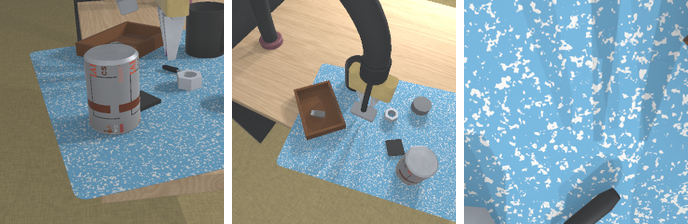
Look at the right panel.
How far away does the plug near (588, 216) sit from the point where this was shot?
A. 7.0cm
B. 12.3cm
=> B
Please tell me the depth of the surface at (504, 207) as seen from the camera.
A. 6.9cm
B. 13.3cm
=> B
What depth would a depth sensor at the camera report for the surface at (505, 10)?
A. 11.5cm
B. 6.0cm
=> A
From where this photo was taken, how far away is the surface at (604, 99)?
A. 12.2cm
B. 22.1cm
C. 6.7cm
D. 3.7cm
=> A
